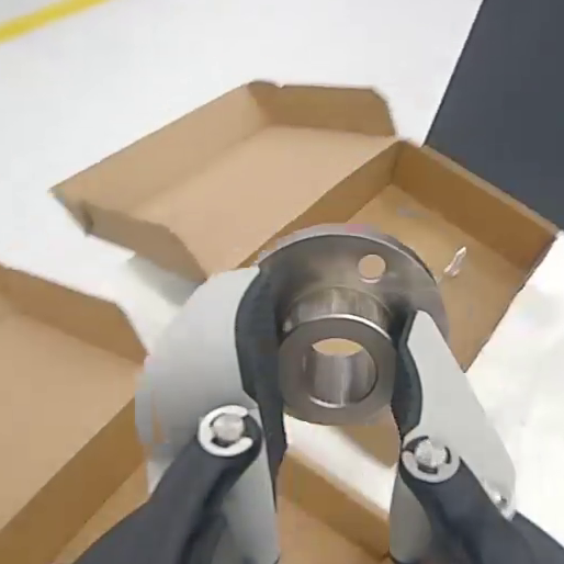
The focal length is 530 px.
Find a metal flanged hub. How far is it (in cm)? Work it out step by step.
Position in the image: (348, 290)
Edges: (341, 227), (373, 415)
Span in pixels = sqrt((373 - 341)^2 + (415 - 227)^2) = 191 px
Actual span ≈ 4.8 cm
Distance = focal length * actual span / span in pixels = 530 * 4.8 / 191 = 13.3 cm
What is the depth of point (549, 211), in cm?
130.3
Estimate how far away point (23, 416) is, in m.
0.39
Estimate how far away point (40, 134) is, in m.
1.58
